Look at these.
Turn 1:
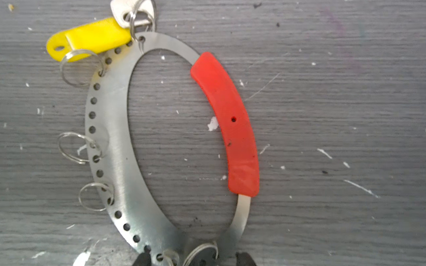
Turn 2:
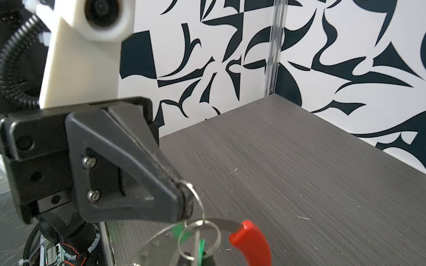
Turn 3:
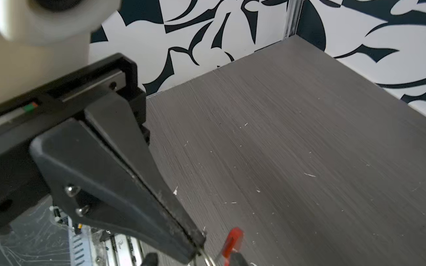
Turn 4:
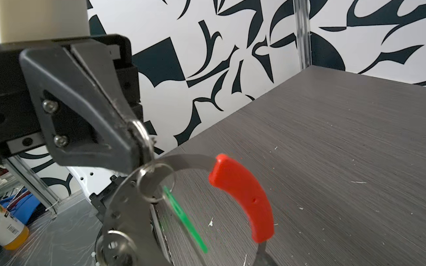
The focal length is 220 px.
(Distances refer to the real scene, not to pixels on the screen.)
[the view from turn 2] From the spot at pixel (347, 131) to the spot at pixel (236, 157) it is 385 mm.
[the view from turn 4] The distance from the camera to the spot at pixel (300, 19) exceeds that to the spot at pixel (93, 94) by 729 mm.
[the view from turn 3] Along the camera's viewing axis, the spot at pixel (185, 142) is 564 mm out.
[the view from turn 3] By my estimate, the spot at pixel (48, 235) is 426 mm from the camera.
